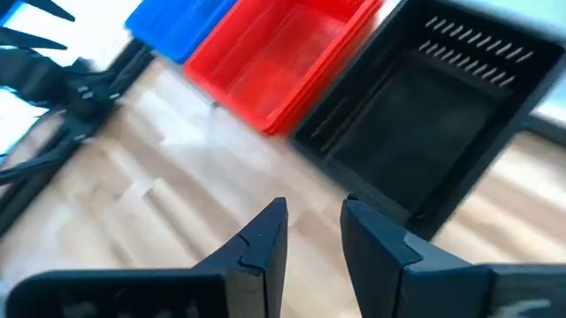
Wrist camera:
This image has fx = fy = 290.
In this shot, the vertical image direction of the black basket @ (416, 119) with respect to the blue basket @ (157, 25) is down.
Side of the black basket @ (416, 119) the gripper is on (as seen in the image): left
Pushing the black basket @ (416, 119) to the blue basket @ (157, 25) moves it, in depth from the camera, farther
